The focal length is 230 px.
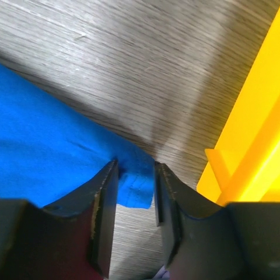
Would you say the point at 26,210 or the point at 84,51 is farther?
the point at 84,51

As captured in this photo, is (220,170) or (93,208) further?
(220,170)

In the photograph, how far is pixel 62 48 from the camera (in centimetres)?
12.2

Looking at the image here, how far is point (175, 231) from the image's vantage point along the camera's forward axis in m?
0.067

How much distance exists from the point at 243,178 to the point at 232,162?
0.088 ft

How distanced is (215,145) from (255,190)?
6.1cm

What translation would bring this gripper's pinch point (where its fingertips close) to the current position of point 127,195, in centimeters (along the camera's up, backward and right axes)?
(-2.2, -1.6, -0.7)

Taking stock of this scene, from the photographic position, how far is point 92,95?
5.46 inches

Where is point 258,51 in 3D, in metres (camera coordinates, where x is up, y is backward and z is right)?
(0.049, -0.125, 0.066)

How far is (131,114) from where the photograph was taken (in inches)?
5.78

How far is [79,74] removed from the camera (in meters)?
0.131

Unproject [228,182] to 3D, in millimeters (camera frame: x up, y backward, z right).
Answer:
(-22, -115, 45)

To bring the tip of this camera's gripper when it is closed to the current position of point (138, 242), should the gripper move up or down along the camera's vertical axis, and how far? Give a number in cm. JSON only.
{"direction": "down", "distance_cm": 8.8}

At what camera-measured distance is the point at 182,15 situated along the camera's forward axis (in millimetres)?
114

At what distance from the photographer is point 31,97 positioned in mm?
128

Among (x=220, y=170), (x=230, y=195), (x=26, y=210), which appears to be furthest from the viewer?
(x=220, y=170)

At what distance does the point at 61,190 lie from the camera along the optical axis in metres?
0.165

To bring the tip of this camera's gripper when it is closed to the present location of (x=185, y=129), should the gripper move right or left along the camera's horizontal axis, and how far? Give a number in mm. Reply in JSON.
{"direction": "right", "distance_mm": 32}

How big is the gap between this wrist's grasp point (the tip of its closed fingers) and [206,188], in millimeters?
53

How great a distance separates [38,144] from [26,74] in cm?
4.2

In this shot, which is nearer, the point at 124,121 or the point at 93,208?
the point at 93,208

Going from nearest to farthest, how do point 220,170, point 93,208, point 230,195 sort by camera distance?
point 93,208, point 230,195, point 220,170

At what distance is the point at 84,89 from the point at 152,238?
16.9 cm

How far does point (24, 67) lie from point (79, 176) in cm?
7.6

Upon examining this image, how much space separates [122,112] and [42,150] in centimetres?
5.7

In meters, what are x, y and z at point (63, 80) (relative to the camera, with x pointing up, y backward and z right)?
(0.035, -0.132, -0.044)

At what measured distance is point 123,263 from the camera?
262 mm
